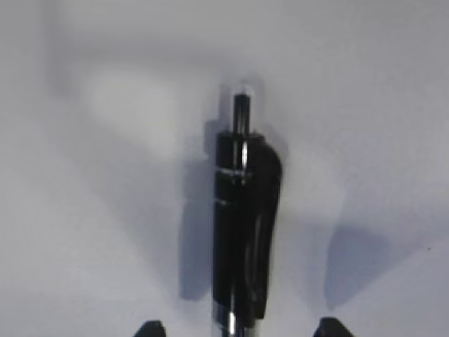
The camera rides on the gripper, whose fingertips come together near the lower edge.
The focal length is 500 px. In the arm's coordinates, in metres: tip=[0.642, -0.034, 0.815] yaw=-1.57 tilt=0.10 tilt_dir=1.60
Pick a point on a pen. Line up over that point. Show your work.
Pen: at (241, 237)
Spot straight below the gripper: (238, 315)
Offset right in the picture ≈ 0.001 m
Offset up in the picture ≈ 0.021 m
Picture right, in the arm's axes = (cos(yaw), sin(yaw)) = (cos(-1.57), sin(-1.57)) = (0.001, -1.000)
Picture up, in the arm's axes = (-sin(yaw), cos(yaw)) = (1.000, 0.001)
Move = offset right × picture right + offset up × picture up = 0.001 × (0.001, -1.000) + 0.021 × (1.000, 0.001) = (0.021, -0.001) m
Target = tip + move = (0.642, -0.034) + (0.021, -0.001) = (0.663, -0.035) m
Distance to move = √(0.021² + (-0.001)²) = 0.021 m
Lined up to begin with (within 0.02 m)? 0.021 ≥ 0.02, so no
